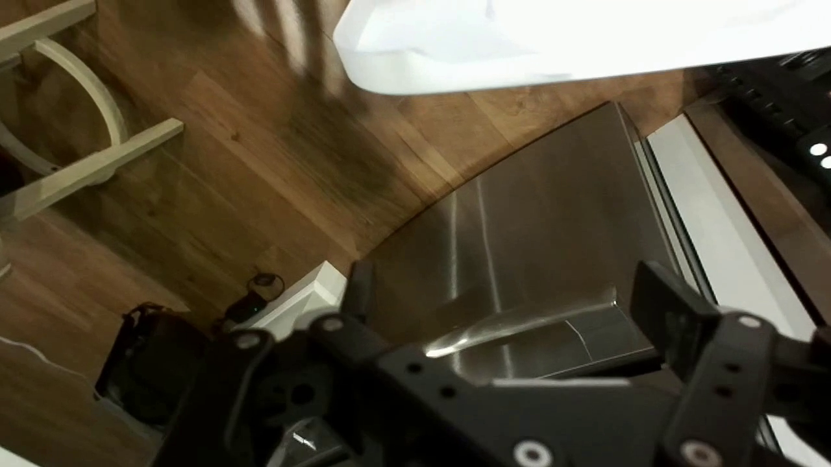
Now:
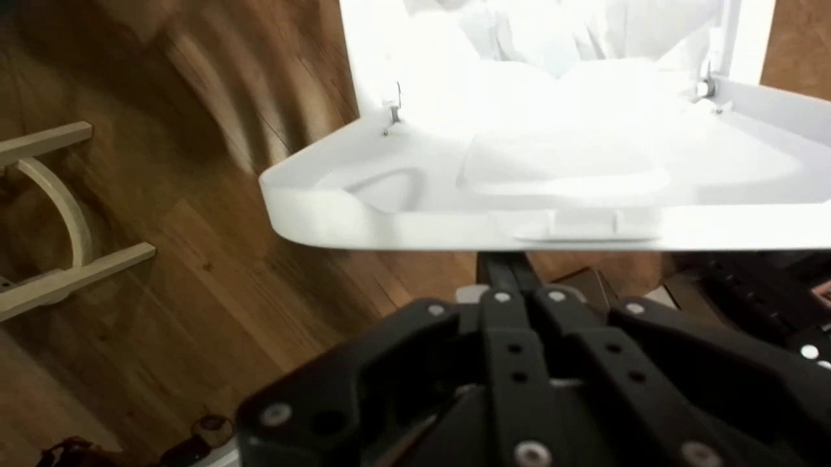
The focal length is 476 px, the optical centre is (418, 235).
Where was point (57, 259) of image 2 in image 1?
[92, 142]
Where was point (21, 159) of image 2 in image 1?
[37, 40]
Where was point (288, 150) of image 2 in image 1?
[296, 5]
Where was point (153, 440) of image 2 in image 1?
[215, 300]
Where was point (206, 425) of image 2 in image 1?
[259, 282]
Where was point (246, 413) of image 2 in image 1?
on the gripper
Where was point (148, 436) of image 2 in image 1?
[210, 297]
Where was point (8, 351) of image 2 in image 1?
[70, 233]
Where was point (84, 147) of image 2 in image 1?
[91, 24]
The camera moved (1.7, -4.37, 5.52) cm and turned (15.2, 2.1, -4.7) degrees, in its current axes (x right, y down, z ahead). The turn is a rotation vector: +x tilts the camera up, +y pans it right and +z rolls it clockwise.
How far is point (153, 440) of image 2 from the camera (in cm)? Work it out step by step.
In image 1: (215, 300)
Lens distortion: small
Corrected for the turn = (215, 300) rotated by (-15.2, -2.1, 4.7) degrees = (168, 419)
Shift in y = 419 - 440 = -21 px
Pixels from centre = 419 - 235 = 184 px
Depth = (focal length * move down - pixels from centre * move ahead) / shift = (476 * (-4.37) - 184 * 5.52) / (-21) = (-2080.12 - 1015.68) / (-21) = -3095.8 / (-21) = 147.4 cm
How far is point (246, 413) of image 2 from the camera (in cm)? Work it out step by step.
In image 1: it moves with the camera, so can't triangulate
Depth by eye ≈ 8.5 cm
